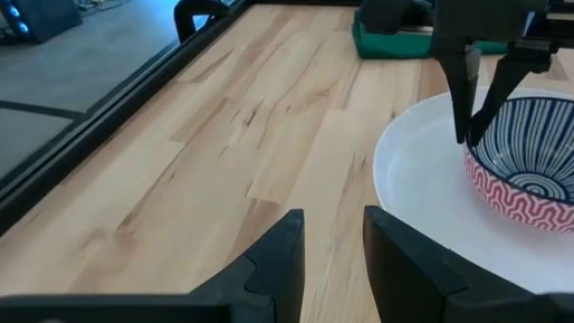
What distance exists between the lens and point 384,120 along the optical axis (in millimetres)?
389

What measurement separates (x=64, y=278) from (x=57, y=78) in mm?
2475

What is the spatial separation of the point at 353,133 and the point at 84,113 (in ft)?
6.505

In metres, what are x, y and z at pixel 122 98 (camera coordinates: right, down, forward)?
(-0.197, -0.075, 0.438)

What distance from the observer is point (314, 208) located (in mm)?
304

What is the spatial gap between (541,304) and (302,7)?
2.286 ft

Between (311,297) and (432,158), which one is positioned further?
(432,158)

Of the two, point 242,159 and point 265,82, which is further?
point 265,82

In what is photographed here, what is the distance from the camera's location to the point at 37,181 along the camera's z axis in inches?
13.35

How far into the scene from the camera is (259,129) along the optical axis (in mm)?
396

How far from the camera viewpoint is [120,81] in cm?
221.3

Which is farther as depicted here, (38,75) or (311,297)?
(38,75)

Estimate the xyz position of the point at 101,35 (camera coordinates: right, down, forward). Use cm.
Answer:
(-142.2, -96.6, 279.3)

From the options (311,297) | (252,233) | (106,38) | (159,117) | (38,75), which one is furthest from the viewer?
(106,38)

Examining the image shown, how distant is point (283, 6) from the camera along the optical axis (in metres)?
0.679

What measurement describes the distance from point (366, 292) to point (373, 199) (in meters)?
0.086

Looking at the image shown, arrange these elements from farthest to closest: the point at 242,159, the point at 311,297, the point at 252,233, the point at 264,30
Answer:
1. the point at 264,30
2. the point at 242,159
3. the point at 252,233
4. the point at 311,297

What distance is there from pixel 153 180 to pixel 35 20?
3.034 meters

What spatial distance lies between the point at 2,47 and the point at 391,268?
11.649ft

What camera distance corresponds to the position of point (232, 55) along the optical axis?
0.539 meters

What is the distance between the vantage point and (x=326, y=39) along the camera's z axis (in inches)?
21.77

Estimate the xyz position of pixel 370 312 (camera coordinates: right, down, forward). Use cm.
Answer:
(5.4, 9.8, 23.3)

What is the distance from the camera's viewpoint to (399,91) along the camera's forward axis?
1.403ft
